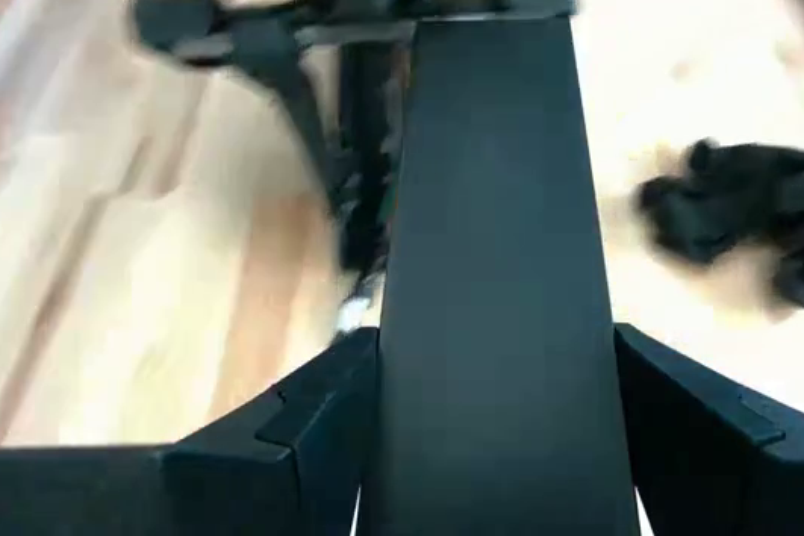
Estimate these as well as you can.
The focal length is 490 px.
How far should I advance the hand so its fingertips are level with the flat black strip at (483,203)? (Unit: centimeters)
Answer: 0.9 centimeters
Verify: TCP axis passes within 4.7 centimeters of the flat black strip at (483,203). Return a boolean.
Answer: True
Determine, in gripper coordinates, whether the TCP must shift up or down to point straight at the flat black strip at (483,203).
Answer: Up
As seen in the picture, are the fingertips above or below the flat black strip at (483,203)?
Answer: Below
